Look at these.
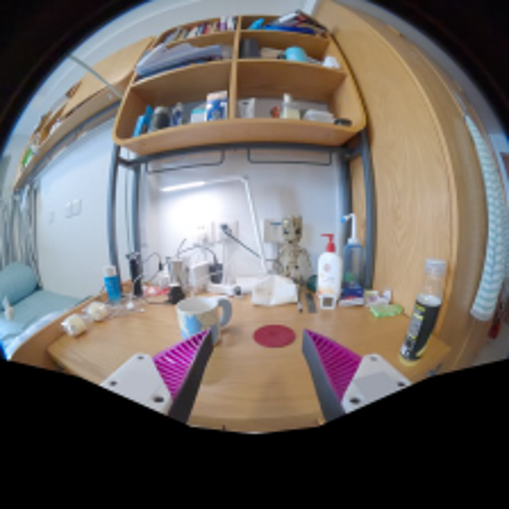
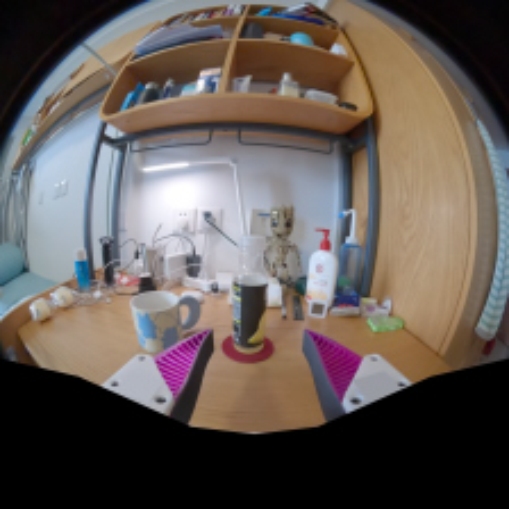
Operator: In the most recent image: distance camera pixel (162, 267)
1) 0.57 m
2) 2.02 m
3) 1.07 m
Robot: 1
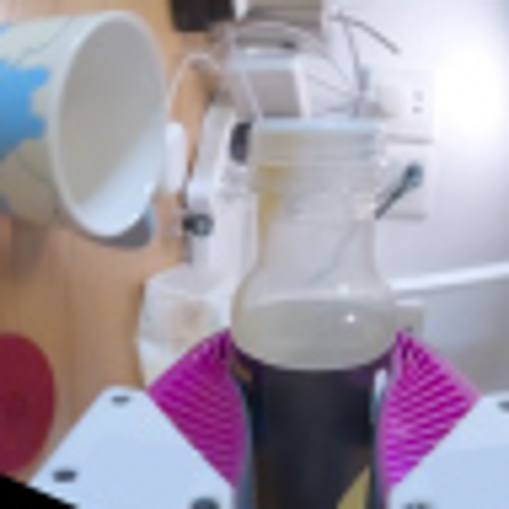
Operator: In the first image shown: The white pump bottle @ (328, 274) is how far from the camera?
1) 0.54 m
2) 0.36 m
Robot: 1
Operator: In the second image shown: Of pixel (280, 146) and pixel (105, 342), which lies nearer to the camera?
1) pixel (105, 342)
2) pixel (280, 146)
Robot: 1
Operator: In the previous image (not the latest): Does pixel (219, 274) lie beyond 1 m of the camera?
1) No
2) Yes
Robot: 1
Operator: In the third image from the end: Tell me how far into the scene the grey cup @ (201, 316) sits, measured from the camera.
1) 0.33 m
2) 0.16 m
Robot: 1
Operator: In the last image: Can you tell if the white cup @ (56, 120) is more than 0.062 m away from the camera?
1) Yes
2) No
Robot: 1
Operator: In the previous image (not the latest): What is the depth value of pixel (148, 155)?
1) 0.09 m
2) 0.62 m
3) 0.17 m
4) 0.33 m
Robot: 2
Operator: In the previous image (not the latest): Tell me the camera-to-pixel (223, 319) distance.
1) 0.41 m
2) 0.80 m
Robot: 1
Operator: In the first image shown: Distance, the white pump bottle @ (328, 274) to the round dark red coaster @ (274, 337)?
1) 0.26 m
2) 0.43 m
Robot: 1
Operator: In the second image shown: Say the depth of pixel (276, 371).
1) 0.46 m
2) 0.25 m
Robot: 2
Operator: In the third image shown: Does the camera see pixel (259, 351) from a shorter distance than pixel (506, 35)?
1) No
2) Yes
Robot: 2
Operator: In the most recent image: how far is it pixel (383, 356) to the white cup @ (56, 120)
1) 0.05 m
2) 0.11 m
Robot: 2
